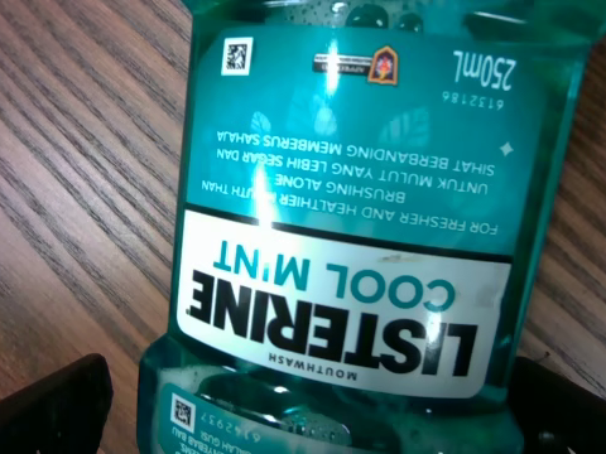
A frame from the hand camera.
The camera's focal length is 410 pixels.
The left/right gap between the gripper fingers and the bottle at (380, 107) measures 1.1 cm to the right.
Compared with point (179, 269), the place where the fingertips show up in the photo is lower.
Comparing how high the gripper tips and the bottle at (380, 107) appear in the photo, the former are lower.
